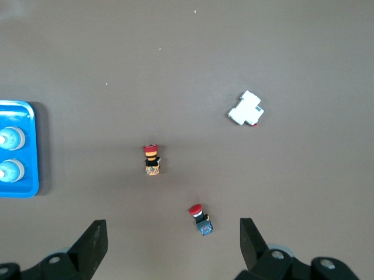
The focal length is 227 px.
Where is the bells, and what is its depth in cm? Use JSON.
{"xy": [10, 138], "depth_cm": 58.6}
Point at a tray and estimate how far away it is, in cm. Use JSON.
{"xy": [29, 145], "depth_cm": 62.5}
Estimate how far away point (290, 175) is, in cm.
60.2
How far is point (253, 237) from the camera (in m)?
0.123
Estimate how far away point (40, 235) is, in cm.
65.7
